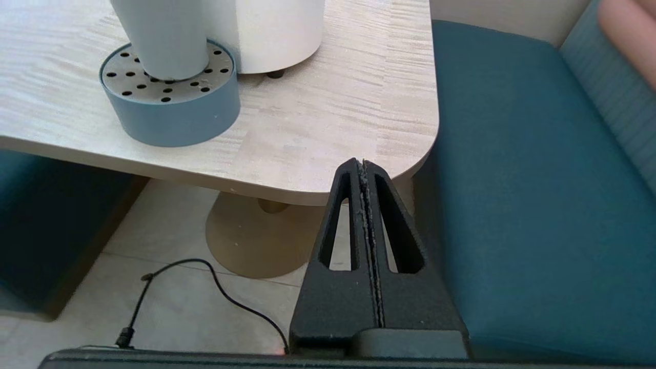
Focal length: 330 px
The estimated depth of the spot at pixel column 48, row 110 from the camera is 32.8 centimeters.
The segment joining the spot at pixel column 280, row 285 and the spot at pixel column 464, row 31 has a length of 111.0 centimeters.
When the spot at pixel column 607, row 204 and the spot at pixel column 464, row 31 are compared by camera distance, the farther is the spot at pixel column 464, row 31.
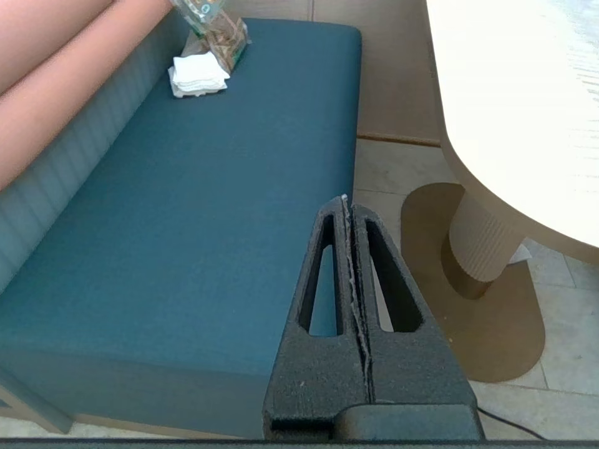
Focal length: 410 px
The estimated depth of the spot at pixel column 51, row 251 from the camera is 66.8 centimeters.
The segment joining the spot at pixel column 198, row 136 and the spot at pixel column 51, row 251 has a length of 37.0 centimeters.
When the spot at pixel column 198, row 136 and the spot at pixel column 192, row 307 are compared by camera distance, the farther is the spot at pixel column 198, row 136.
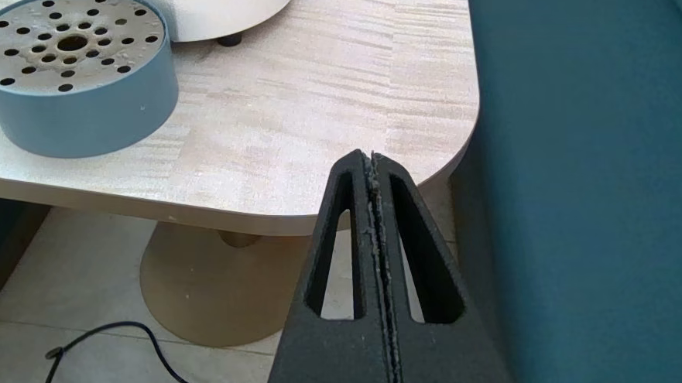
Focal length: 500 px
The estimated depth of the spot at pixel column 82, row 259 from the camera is 107.2 centimeters.
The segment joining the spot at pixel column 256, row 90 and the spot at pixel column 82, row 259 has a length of 89.9 centimeters.
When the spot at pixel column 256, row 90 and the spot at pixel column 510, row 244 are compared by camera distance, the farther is the spot at pixel column 510, row 244.
